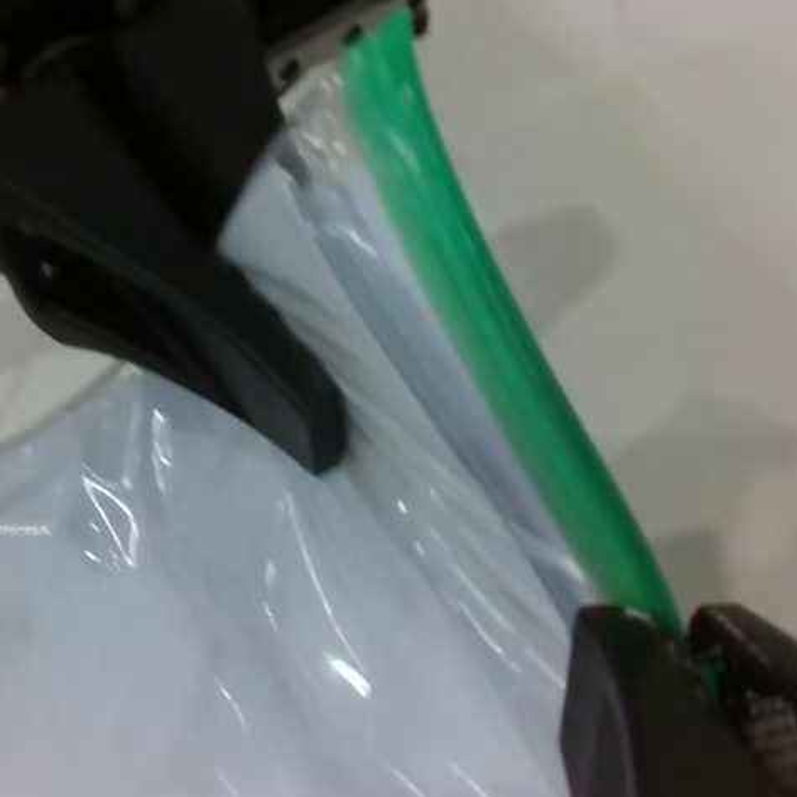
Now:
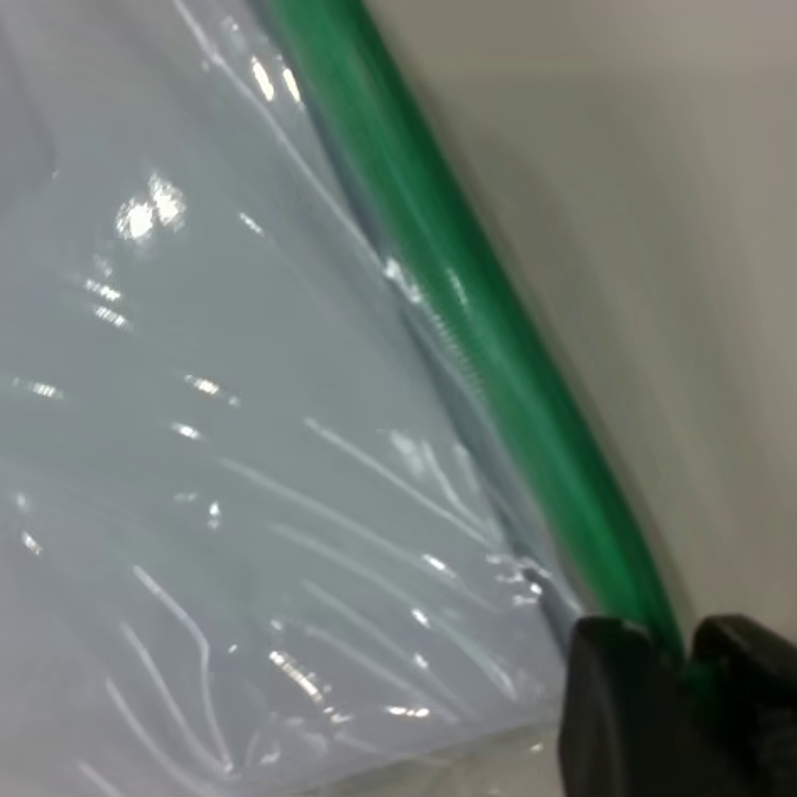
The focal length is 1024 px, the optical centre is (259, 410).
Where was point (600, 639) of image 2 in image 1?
on the gripper
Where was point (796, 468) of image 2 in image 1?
out of view
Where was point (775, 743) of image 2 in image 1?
on the gripper
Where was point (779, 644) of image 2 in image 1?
on the gripper
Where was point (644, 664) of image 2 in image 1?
on the gripper
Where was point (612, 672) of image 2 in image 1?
on the gripper
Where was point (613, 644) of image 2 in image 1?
on the gripper
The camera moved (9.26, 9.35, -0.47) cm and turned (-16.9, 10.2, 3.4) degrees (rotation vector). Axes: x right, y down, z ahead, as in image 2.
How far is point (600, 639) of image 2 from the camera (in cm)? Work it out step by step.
In image 1: it moves with the camera, so can't triangulate
Depth ≈ 11.6 cm
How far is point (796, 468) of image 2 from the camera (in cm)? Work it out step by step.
In image 1: out of view, so can't triangulate
Depth ≈ 14.5 cm
